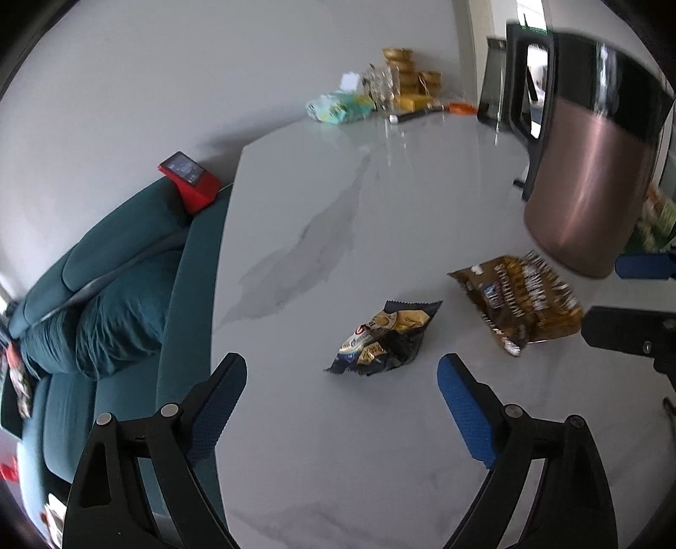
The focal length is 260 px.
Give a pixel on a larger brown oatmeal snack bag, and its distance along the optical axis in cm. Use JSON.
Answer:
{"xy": [522, 298], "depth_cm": 16.6}

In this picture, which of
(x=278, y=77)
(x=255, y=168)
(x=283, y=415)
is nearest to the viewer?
(x=283, y=415)

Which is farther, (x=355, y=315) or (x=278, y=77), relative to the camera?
(x=278, y=77)

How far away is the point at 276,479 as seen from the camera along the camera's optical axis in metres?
0.14

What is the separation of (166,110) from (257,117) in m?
0.34

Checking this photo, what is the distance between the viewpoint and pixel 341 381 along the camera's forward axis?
179 millimetres

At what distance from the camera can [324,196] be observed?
0.34m

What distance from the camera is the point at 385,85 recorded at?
51.0cm

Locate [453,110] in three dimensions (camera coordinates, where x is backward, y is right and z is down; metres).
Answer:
(-0.549, 0.317, -0.477)

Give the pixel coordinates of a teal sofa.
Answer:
(106, 296)

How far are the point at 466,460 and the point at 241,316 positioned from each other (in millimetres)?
225

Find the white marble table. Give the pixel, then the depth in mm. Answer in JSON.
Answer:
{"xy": [338, 211], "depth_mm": 312}

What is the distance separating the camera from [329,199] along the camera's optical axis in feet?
1.10

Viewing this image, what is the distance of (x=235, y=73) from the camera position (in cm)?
56.2

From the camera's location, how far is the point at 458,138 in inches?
16.57

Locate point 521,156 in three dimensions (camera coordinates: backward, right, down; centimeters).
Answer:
(-35.4, 34.5, -24.0)

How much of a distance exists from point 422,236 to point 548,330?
158mm

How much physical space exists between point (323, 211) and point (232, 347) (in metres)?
0.20

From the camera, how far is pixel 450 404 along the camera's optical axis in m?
0.09

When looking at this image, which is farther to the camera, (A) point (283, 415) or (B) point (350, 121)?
(B) point (350, 121)
